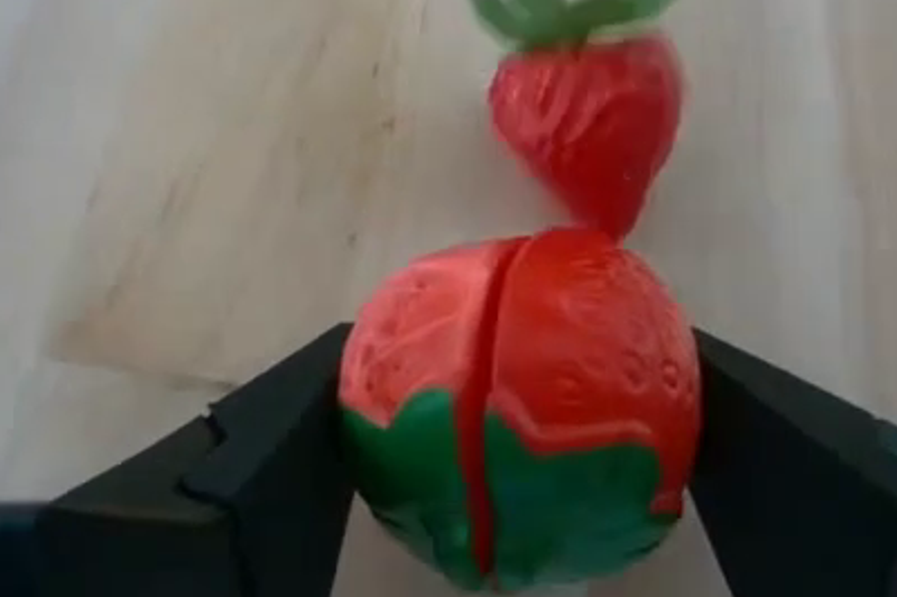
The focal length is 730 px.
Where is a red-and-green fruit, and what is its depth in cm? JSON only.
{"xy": [521, 369], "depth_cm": 7.4}
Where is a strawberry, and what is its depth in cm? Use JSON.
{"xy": [590, 86], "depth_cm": 10.5}
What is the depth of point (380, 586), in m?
0.10
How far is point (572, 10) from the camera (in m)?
0.11
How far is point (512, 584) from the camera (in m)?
0.08
